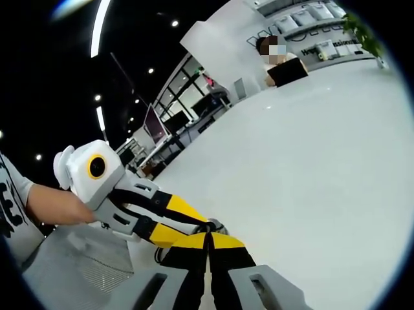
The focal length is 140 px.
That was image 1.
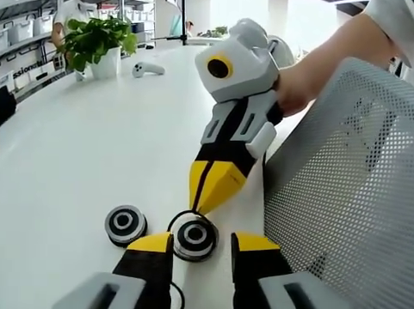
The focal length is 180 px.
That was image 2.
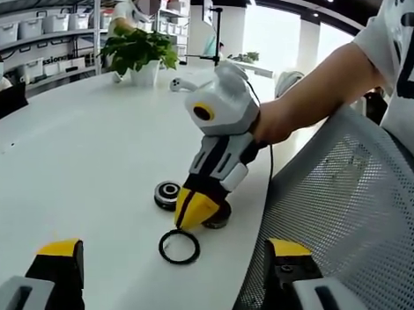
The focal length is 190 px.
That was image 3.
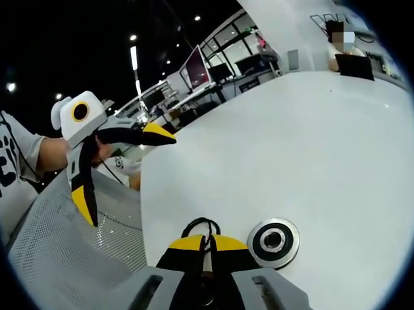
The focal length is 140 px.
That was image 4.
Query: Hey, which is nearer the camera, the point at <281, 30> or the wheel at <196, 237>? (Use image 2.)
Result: Should be the wheel at <196, 237>.
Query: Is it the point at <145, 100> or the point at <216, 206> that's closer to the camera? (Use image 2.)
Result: That would be the point at <216, 206>.
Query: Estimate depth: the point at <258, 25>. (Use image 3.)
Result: Maybe 4.056 m.
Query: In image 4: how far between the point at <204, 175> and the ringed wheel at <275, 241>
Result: 0.161 m or so.
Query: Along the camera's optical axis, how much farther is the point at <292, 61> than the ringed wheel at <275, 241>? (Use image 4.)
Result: 1.282 m more distance.
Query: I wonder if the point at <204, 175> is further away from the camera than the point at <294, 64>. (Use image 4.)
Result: No
